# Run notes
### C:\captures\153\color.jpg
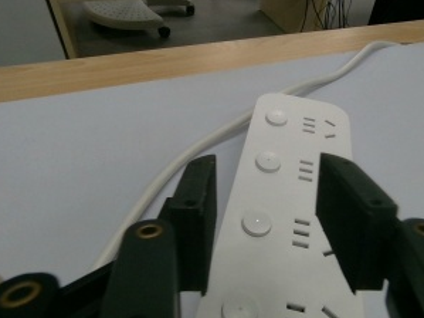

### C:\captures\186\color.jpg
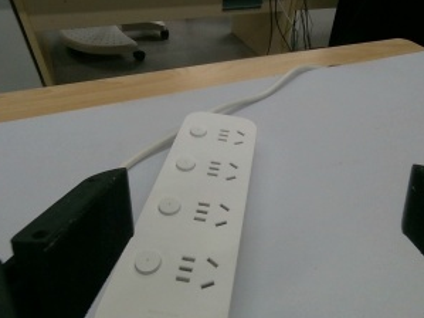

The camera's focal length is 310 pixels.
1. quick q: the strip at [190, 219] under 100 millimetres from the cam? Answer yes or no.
No.
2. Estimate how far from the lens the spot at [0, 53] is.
Roughly 1216 millimetres.
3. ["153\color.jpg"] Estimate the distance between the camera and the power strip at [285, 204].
Roughly 160 millimetres.
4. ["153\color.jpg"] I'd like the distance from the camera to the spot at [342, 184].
Roughly 81 millimetres.
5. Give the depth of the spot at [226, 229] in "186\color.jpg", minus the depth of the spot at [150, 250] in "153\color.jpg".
134 millimetres.
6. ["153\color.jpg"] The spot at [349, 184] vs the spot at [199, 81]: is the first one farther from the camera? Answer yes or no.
No.
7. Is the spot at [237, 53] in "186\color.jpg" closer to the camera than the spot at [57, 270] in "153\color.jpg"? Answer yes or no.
No.
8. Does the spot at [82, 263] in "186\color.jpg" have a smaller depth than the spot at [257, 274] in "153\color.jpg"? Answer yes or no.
Yes.
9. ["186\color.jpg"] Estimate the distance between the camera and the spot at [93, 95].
Roughly 402 millimetres.
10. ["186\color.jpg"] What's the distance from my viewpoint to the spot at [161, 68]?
Roughly 1715 millimetres.
